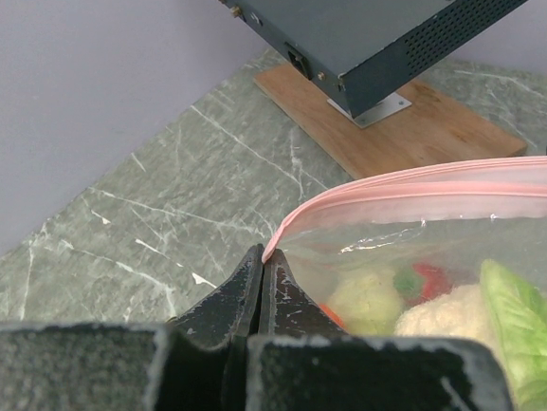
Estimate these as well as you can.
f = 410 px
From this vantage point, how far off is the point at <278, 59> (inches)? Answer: Roughly 33.1 inches
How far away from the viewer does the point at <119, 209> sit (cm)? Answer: Roughly 61.8 centimetres
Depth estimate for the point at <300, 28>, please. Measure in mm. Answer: Roughly 324 millimetres
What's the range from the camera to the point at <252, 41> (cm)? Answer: Roughly 85.4 centimetres
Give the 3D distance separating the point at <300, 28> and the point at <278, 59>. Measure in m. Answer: Roughly 0.540 metres
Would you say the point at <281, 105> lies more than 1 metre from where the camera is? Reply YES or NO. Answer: NO
